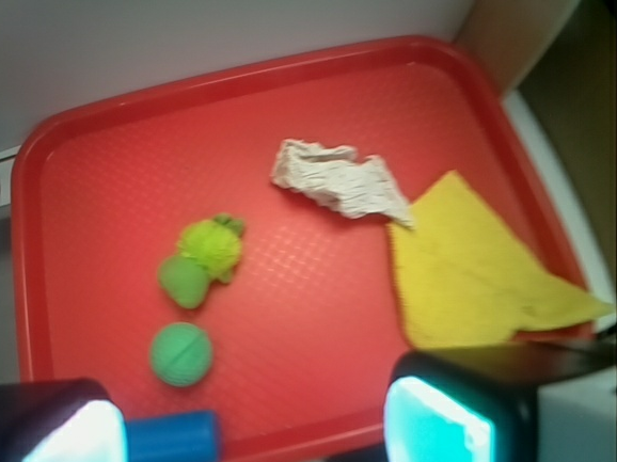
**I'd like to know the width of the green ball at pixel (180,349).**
3.8 centimetres

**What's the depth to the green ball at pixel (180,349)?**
21.4 centimetres

